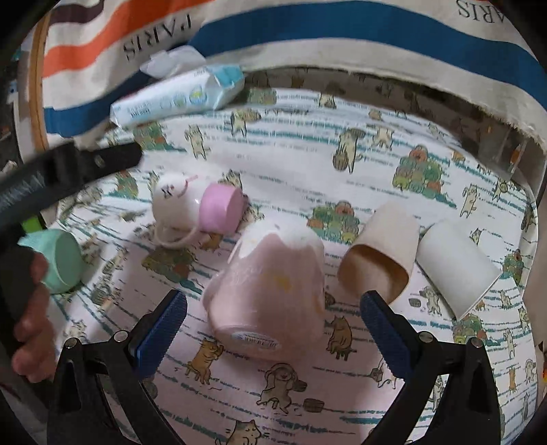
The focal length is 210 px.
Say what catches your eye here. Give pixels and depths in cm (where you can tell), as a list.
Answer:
- white paper cup (458, 267)
- beige paper cup (379, 260): 20.3 cm
- mint cup (58, 262)

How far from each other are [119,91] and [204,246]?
0.988 feet

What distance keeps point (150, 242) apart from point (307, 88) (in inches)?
14.10

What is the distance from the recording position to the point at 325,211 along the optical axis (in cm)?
27.2

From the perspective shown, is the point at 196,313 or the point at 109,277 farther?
the point at 109,277

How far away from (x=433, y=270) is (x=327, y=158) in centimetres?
19.2

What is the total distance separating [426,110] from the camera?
0.266m

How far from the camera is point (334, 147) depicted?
0.734 feet

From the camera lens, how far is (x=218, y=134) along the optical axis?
0.798ft

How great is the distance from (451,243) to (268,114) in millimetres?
266

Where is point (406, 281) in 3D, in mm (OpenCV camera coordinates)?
(119, 45, 158)

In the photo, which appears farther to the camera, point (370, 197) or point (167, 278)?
point (370, 197)

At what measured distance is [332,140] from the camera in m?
0.219

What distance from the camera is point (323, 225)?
11.24 inches

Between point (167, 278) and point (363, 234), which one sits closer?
point (363, 234)

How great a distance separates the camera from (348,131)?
0.208 meters

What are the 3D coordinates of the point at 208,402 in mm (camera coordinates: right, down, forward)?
(-52, 137, 120)

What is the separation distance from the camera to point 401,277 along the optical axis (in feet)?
0.560
